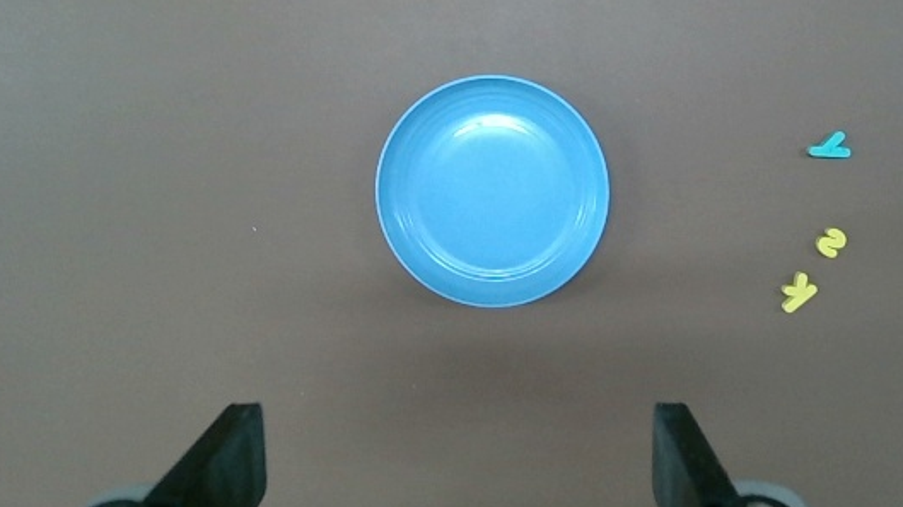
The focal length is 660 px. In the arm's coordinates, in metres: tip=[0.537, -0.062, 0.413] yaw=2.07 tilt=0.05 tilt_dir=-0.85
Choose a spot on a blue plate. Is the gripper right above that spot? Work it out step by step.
Blue plate: pixel (490, 178)
Where the gripper would land: (515, 192)
Offset right in the picture: about -0.021 m
Offset up in the picture: about 0.013 m
Picture right, in the arm's axes = (cos(yaw), sin(yaw)) = (cos(2.07), sin(2.07)) = (-0.479, 0.878)
Picture up, in the arm's axes = (-sin(yaw), cos(yaw)) = (-0.878, -0.479)
Move = offset right * picture right + offset up * picture up = -0.021 * (-0.479, 0.878) + 0.013 * (-0.878, -0.479) = (-0.001, -0.025) m
Goal = tip + move = (0.537, -0.062) + (-0.001, -0.025) = (0.536, -0.087) m
Distance to move = sqrt((-0.001)^2 + (-0.025)^2) = 0.025 m
Lined up (within 0.02 m)? 0.025 >= 0.02, so no
